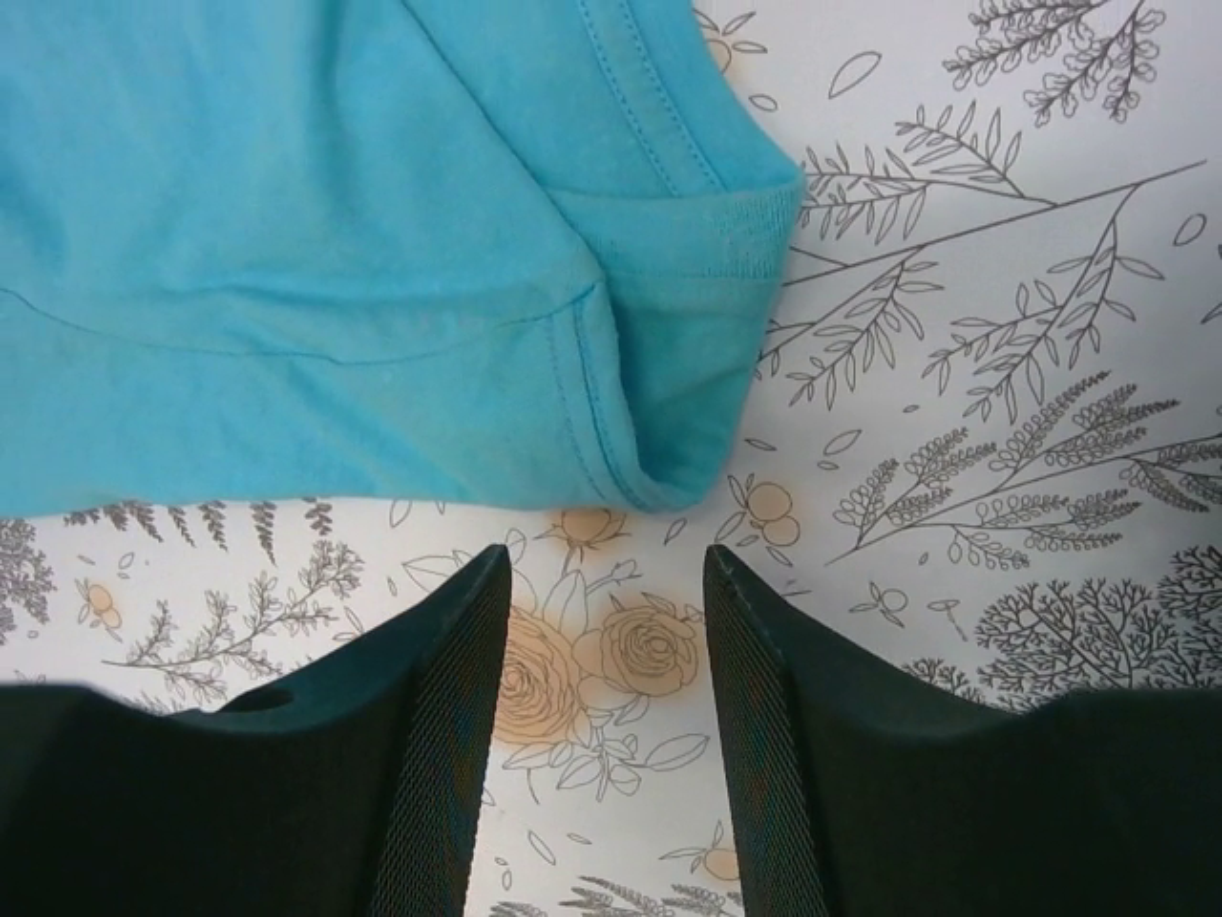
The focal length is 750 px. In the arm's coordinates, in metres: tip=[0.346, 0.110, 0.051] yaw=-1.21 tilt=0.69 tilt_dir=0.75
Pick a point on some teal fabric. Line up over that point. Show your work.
Teal fabric: pixel (440, 249)
Spot straight below the gripper: (655, 507)
Offset right in the image ≈ -0.052 m
Offset up in the image ≈ 0.061 m
Image right, in the arm's axes = (cos(yaw), sin(yaw)) = (cos(-1.21), sin(-1.21)) = (0.353, -0.936)
Image up, in the arm's axes = (-sin(yaw), cos(yaw)) = (0.936, 0.353)
Move = offset right · image right + offset up · image up = -0.052 · (0.353, -0.936) + 0.061 · (0.936, 0.353) = (0.039, 0.070) m
Goal = tip + move = (0.346, 0.110) + (0.039, 0.070) = (0.385, 0.180) m
Length of the move = √(0.039² + 0.070²) = 0.080 m
Lined up to begin with (within 0.02 m)? 0.080 ≥ 0.02, so no
